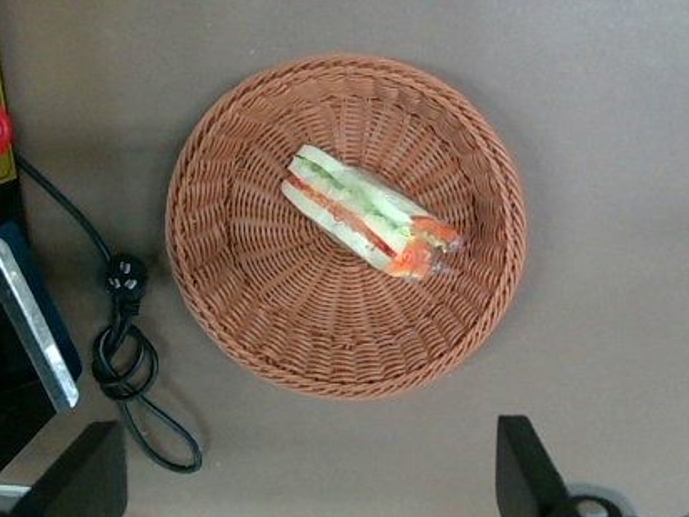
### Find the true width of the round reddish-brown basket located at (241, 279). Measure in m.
~0.293 m.

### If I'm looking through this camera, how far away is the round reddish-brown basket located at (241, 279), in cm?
~57.0 cm.

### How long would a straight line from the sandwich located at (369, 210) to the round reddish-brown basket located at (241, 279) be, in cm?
~16.8 cm.

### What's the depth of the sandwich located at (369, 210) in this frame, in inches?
~18.5 in.

